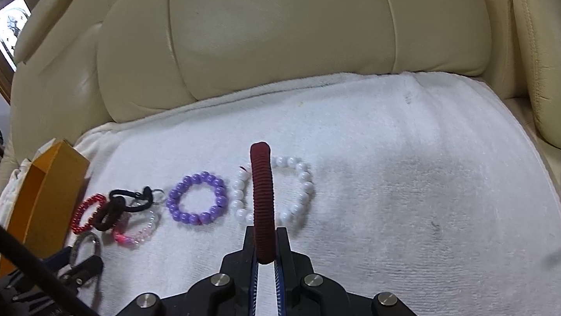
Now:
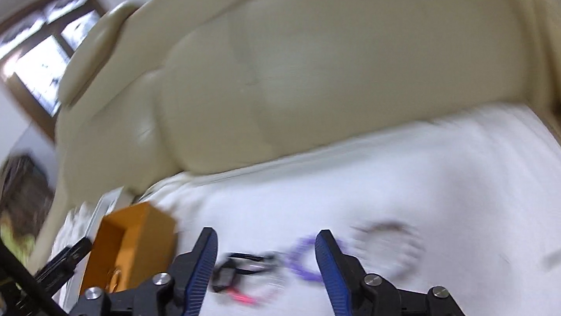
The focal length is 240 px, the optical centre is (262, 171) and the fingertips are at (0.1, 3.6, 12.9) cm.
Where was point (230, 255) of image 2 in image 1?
[114, 192]
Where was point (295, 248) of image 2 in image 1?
[178, 187]
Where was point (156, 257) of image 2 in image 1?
[65, 203]
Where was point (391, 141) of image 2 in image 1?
[308, 87]
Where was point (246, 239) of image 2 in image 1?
[140, 179]
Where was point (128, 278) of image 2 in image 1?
[32, 223]
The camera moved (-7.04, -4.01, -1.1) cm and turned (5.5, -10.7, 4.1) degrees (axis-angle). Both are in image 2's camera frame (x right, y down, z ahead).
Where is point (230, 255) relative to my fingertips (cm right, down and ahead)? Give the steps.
Same point in image 1: (114, 192)
Lens distortion: too large to triangulate
Depth ≈ 27.1 cm
Right of the camera ≈ -3.8 cm
Down from the camera ≈ 10.0 cm
From the fingertips = (right, down, depth) - fingertips = (-3.8, 10.0, 27.1) - (0.1, 3.6, 12.9) = (-3.9, 6.4, 14.2) cm
Between the fingers? no
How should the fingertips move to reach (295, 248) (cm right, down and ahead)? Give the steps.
Same point in image 1: (178, 187)
Lens distortion: small
Corrected for the turn = (178, 187) rotated by (-5.5, 10.7, -4.1) degrees = (227, 213)
Parallax in x = 227 - 295 = -68 px
Pixels from centre = 227 - 262 = -35 px
Depth = (focal length × move right - pixels from centre × move ahead) / parallax = (240 × (-7.04) - (-35) × (-1.1)) / (-68) = (-1689.6 - 38.5) / (-68) = -1728.1 / (-68) = 25.4 cm
Right of the camera ≈ 3.7 cm
Down from the camera ≈ 8.5 cm
From the fingertips = (right, down, depth) - fingertips = (3.7, 8.5, 25.4) - (0.1, 3.6, 12.9) = (3.6, 4.9, 12.5) cm
Between the fingers? no
